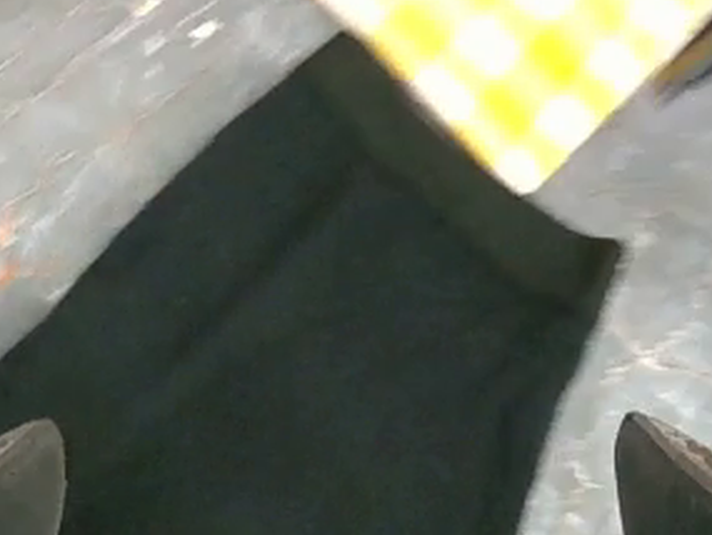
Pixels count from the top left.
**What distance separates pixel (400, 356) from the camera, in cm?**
Looking through the camera, pixel (400, 356) is about 37 cm away.

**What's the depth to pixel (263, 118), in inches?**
The distance from the camera to pixel (263, 118) is 15 in.

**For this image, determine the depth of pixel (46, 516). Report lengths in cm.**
Measured from the camera, pixel (46, 516) is 14 cm away.

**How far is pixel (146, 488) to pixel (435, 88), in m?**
The segment joining pixel (146, 488) and pixel (435, 88) has a length of 0.21 m.

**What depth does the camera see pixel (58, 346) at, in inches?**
Measured from the camera, pixel (58, 346) is 13 in away.

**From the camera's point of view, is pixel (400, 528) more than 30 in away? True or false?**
False

